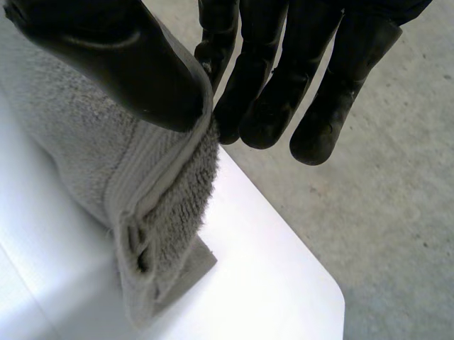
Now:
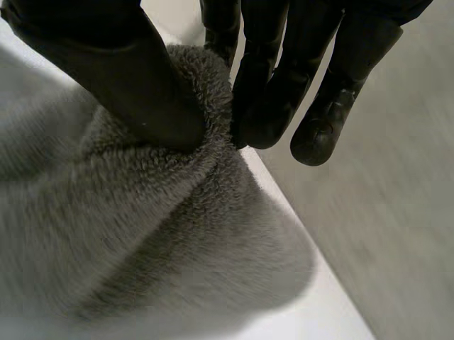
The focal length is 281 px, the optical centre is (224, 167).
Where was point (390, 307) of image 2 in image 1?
[268, 169]
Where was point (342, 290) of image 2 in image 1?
[237, 166]
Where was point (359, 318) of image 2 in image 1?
[249, 182]
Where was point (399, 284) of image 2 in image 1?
[272, 151]
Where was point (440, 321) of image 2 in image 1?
[297, 168]
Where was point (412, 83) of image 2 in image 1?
out of view
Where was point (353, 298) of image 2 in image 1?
[245, 169]
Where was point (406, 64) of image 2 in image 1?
out of view
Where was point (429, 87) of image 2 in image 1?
out of view
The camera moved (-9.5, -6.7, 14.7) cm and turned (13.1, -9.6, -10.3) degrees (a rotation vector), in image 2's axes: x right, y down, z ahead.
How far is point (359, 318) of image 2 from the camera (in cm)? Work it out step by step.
Same point in image 1: (249, 182)
Lens distortion: small
Without the rotation = (249, 182) rotated by (-13.1, 9.6, 10.3) degrees = (290, 259)
Disparity in x = 290 - 359 = -69 px
Pixels from centre = 290 - 224 = 66 px
Depth = (focal length × move right - pixels from centre × move ahead) / disparity = (281 × (-9.5) - 66 × 14.7) / (-69) = (-2669.5 - 970.2) / (-69) = -3639.7 / (-69) = 52.7 cm
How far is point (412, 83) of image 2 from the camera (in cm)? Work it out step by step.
Same point in image 1: out of view, so can't triangulate
Estimated depth ≈ 52.4 cm
